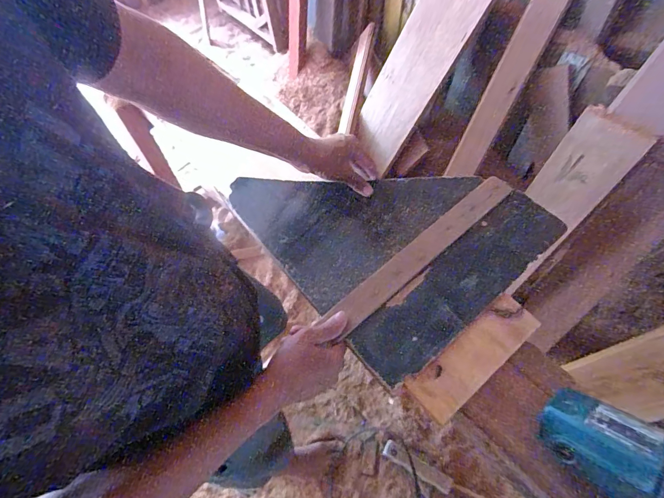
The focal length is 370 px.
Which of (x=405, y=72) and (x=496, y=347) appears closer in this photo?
(x=496, y=347)

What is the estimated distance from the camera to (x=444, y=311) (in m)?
0.500

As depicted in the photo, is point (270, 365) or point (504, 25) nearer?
point (270, 365)

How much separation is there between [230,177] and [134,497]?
1.487 feet

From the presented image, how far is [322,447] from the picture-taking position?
112.0cm

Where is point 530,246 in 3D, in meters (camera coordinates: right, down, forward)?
(0.282, -0.003, 0.523)

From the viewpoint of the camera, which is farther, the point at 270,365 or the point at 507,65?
the point at 507,65

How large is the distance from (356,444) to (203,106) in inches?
41.07

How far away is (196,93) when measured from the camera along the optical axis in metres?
0.423

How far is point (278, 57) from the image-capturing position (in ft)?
6.427

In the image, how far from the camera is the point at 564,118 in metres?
1.035

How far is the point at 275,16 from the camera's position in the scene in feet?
6.042

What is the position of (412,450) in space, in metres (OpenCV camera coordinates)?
(0.235, 0.587, 1.069)

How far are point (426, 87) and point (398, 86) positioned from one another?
0.095m

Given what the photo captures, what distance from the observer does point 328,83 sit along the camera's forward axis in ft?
4.894

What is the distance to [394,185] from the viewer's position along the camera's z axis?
602 millimetres

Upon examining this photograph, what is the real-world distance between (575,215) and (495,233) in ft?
1.315

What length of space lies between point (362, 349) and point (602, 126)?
24.14 inches

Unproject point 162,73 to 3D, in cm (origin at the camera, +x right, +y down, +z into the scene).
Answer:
(-18.2, -18.9, 39.5)

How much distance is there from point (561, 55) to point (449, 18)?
342 mm

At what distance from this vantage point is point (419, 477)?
1.022 meters

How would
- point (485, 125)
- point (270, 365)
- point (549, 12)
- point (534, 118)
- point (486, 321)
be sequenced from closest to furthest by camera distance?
point (270, 365) < point (486, 321) < point (549, 12) < point (534, 118) < point (485, 125)

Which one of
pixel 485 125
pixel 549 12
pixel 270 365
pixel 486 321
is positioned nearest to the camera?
pixel 270 365
